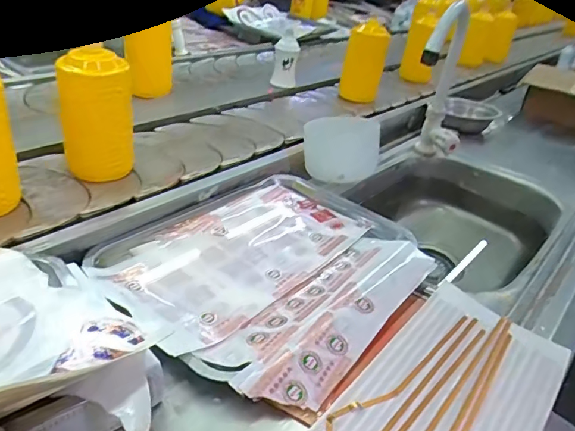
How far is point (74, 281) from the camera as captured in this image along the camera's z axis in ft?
1.425

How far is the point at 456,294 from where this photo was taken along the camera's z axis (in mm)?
551

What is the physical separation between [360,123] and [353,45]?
437mm

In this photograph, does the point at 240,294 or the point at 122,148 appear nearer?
the point at 240,294

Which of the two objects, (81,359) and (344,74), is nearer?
(81,359)

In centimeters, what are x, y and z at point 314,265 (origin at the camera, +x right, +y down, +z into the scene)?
(3.3, 6.1, 58.2)

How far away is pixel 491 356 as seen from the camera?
49.3 centimetres

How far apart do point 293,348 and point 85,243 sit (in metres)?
0.275

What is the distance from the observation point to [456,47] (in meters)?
0.878

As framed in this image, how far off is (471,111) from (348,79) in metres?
0.350

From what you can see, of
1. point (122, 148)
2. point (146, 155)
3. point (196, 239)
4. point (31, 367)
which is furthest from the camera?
point (146, 155)

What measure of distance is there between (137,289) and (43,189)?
23.2cm

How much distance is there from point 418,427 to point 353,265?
8.63 inches

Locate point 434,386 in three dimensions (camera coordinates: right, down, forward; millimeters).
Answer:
(138, 159, 445)

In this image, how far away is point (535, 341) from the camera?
19.90 inches

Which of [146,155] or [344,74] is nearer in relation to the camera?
[146,155]

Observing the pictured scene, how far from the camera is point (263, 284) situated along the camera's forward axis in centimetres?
54.1

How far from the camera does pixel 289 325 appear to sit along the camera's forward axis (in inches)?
18.70

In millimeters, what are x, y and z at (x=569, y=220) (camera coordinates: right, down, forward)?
(491, 9, 828)

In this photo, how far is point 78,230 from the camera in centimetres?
55.8

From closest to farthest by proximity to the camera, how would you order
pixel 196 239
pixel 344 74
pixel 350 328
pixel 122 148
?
1. pixel 350 328
2. pixel 196 239
3. pixel 122 148
4. pixel 344 74

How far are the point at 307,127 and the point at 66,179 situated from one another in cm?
37.2

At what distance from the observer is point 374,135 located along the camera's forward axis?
777 mm
